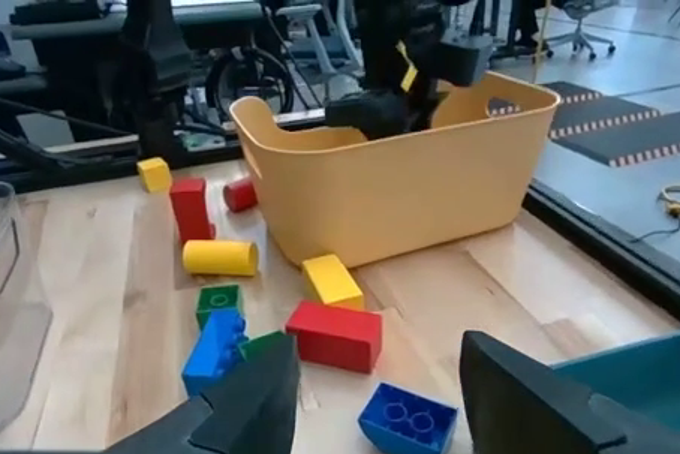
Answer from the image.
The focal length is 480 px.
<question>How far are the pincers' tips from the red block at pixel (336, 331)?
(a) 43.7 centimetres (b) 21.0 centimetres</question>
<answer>(b)</answer>
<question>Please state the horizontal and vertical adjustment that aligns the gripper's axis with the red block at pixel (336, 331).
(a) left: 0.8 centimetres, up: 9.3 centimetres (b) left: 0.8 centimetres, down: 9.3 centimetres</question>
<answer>(b)</answer>
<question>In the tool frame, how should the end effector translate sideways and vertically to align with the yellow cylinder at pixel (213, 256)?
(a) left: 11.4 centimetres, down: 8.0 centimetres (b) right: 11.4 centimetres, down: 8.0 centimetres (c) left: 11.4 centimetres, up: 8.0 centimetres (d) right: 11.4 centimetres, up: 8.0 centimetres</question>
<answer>(a)</answer>
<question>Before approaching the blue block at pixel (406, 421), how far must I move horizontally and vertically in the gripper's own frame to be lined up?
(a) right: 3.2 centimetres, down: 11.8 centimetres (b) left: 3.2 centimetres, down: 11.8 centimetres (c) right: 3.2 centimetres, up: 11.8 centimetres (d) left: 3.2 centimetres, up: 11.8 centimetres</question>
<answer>(a)</answer>
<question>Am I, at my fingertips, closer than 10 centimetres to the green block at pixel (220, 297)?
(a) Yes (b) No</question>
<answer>(b)</answer>
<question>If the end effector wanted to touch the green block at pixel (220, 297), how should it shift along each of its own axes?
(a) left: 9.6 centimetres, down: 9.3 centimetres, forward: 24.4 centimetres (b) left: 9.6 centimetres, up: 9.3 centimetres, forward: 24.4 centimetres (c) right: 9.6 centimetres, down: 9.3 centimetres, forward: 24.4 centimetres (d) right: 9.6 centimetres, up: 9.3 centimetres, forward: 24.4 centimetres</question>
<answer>(a)</answer>
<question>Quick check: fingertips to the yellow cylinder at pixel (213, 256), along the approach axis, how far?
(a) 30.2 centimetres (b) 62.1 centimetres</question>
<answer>(a)</answer>
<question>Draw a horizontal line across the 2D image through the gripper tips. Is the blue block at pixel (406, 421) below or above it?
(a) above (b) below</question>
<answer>(b)</answer>
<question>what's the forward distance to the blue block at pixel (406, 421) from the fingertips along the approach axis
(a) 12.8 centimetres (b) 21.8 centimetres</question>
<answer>(a)</answer>
